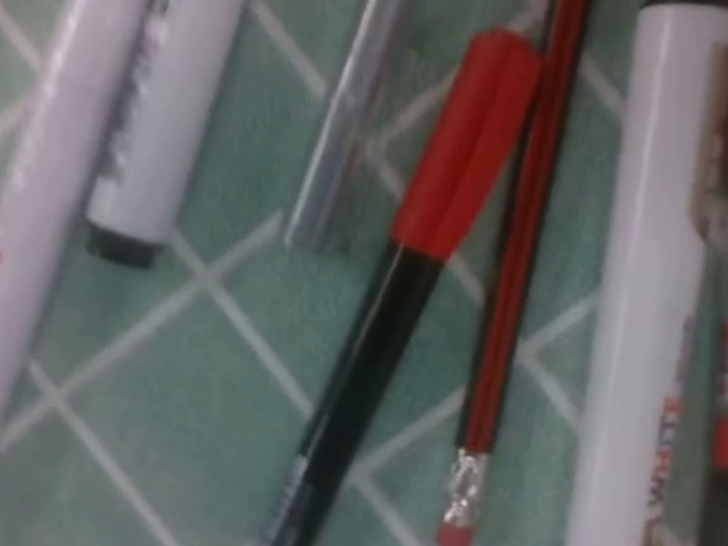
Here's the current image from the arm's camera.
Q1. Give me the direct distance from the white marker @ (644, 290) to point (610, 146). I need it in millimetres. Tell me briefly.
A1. Point (610, 146) lies at a distance from the white marker @ (644, 290) of about 28 millimeters.

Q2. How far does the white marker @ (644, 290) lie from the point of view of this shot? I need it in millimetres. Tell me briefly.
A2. Along the camera's viewing axis, the white marker @ (644, 290) is 194 millimeters out.

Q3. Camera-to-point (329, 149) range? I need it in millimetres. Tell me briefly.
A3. The camera sees point (329, 149) at a depth of 203 millimeters.

